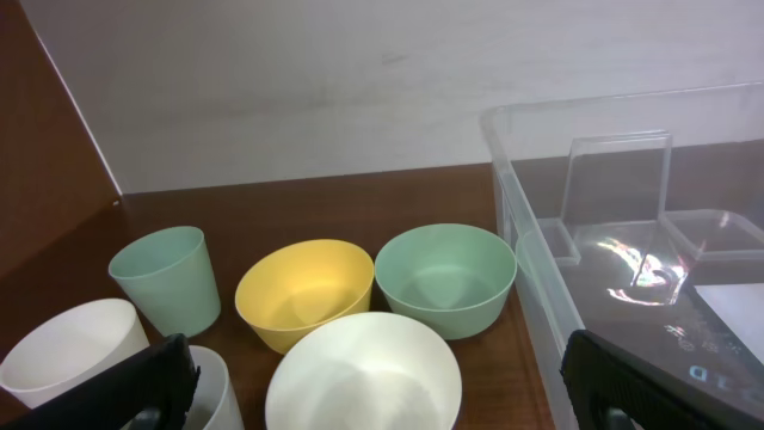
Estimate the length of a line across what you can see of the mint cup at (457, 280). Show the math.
Physical size: about 11.8 cm
Opposite edges: (386, 245), (504, 304)
Apparent size = sqrt((504 - 386)^2 + (304 - 245)^2) = 132 px
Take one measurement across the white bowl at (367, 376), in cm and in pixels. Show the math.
Physical size: about 11.8 cm
Opposite edges: (276, 371), (458, 371)
Apparent size = 458 - 276 = 182 px
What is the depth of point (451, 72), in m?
0.55
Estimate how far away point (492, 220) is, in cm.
46.0
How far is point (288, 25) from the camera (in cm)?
54.1
